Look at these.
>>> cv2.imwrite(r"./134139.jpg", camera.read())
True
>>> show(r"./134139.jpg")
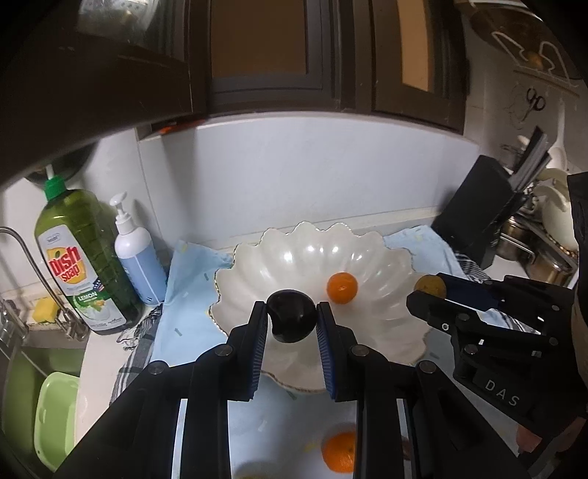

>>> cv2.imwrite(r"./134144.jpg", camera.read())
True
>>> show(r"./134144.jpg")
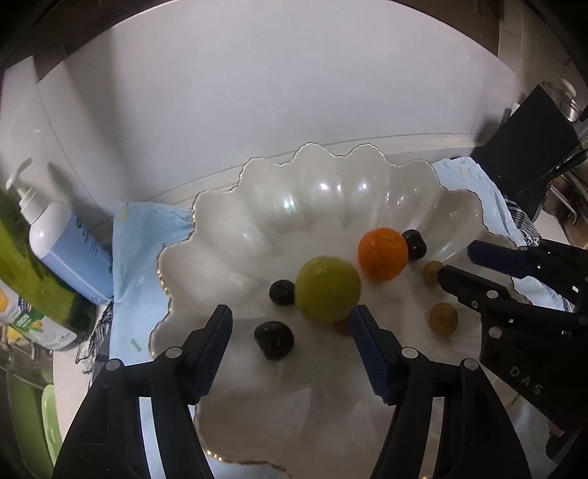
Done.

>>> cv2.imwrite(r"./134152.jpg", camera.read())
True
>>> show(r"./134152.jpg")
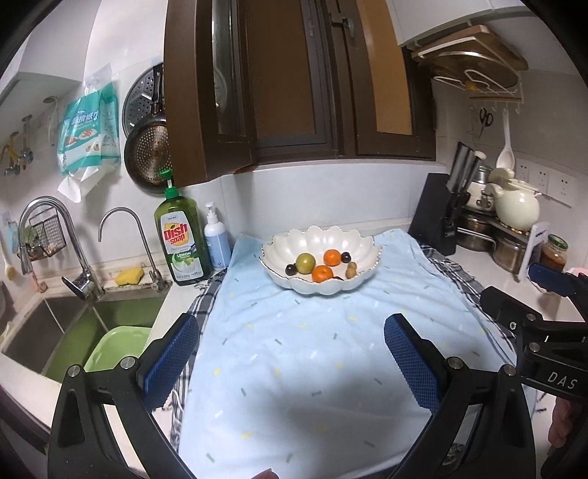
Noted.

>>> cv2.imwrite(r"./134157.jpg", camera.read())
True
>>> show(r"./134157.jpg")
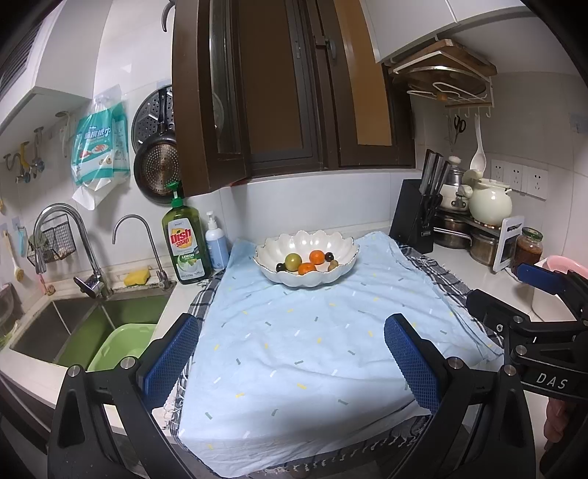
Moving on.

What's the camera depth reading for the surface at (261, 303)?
506 mm
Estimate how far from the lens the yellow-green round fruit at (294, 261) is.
607 mm
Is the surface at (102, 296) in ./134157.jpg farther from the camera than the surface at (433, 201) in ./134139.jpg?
yep
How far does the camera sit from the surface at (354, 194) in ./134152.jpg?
645 mm
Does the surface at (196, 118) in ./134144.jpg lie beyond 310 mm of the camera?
nope
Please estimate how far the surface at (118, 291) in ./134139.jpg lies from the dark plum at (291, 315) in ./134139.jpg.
289 mm
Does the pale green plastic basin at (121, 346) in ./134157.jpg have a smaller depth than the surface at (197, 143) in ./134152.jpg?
nope
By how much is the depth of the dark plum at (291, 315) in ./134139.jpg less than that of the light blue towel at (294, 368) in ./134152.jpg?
202 mm
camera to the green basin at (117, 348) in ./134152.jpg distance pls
527 mm
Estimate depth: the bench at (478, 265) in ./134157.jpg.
536 mm
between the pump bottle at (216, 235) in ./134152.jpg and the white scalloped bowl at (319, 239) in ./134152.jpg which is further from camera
the white scalloped bowl
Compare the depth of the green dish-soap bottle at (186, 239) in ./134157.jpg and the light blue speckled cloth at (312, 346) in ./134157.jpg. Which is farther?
the green dish-soap bottle
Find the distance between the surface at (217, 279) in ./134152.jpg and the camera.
540 mm
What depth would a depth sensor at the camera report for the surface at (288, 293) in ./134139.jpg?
117 mm
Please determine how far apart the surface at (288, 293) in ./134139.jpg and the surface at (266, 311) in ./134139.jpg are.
15 mm
